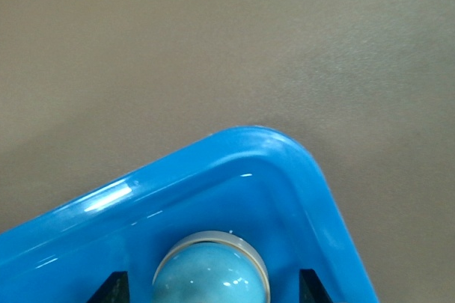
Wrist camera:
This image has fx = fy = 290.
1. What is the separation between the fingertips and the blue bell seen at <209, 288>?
about 0.04 m
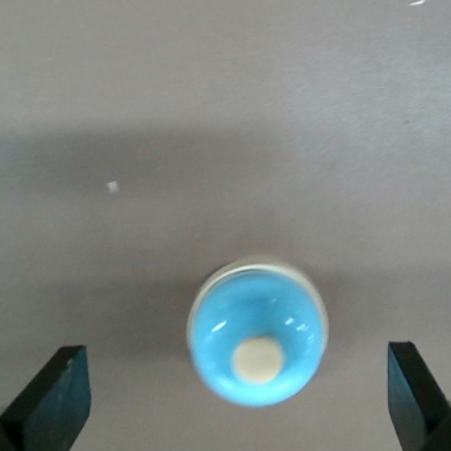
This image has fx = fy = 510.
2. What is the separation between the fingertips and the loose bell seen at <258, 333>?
about 0.04 m
